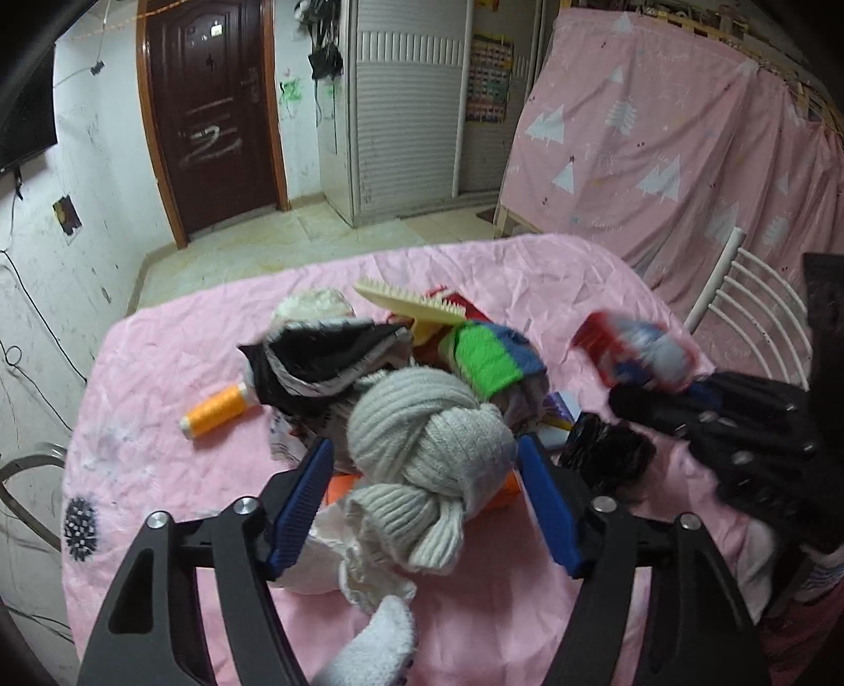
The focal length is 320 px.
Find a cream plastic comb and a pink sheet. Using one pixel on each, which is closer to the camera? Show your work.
Cream plastic comb: at (400, 301), depth: about 16.7 cm
Pink sheet: at (494, 620), depth: about 11.2 cm
Compare the depths: 11.2 < 16.7
Closer to the camera: pink sheet
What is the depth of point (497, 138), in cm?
186.7
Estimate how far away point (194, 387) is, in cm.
18.7
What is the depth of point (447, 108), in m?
1.512
